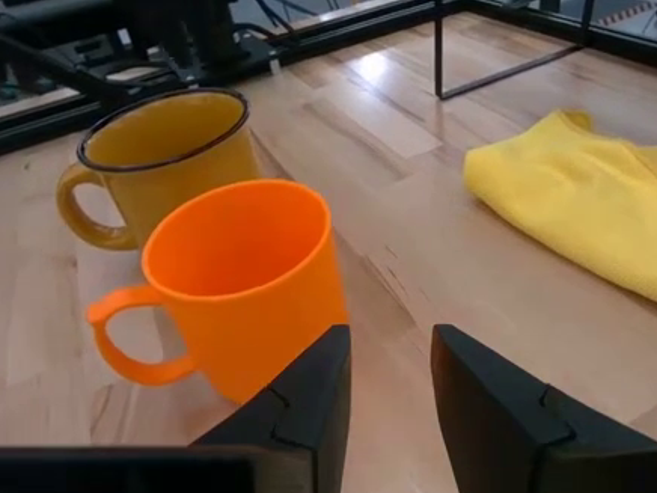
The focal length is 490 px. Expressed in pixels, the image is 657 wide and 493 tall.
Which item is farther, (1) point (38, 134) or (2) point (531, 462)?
(1) point (38, 134)

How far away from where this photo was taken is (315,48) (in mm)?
664

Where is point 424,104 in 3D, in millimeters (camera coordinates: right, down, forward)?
(99, -146, 505)

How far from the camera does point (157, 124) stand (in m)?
0.359

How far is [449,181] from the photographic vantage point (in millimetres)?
391

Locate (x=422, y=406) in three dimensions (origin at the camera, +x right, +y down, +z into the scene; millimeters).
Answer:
(48, 80, 242)

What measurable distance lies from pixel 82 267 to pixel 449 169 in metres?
0.299

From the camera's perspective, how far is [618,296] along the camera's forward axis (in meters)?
0.274

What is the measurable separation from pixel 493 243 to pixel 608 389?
0.122 meters

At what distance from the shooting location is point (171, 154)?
36.7cm

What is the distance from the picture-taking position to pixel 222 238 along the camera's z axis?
260mm

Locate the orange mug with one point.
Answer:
[243,279]

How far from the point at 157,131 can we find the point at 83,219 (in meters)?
0.080

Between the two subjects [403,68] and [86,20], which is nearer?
[403,68]

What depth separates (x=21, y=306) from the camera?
0.357 metres

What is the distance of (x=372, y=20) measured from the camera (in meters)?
0.693

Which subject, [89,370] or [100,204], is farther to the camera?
[100,204]

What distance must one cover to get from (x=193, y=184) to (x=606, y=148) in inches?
10.45
